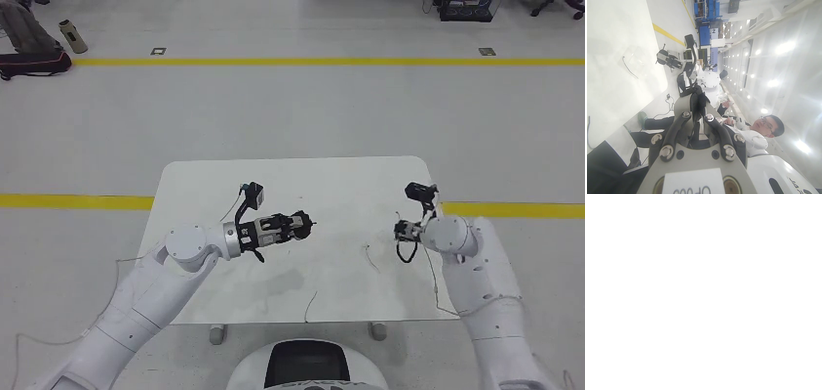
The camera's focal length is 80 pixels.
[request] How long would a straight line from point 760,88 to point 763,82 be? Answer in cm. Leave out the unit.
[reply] 35
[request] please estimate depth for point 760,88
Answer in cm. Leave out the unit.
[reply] 452
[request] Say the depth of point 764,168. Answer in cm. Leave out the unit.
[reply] 31
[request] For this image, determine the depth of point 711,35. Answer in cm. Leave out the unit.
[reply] 548
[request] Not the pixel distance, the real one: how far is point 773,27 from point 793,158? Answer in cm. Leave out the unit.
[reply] 584
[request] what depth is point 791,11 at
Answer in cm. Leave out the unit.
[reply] 337
